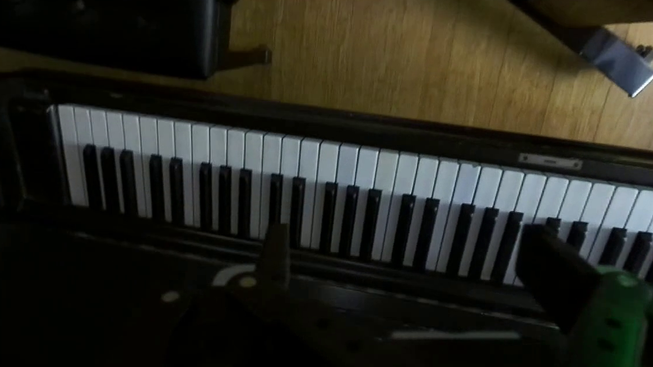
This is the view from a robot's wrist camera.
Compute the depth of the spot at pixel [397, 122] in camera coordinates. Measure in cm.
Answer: 53.9 cm
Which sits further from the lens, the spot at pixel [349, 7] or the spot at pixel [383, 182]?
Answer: The spot at pixel [349, 7]
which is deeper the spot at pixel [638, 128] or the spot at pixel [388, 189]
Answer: The spot at pixel [638, 128]
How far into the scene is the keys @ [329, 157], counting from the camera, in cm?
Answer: 51.3 cm
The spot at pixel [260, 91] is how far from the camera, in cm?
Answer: 125.0 cm
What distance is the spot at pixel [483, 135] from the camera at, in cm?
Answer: 52.3 cm
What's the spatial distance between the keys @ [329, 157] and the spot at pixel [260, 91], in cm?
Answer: 80.0 cm
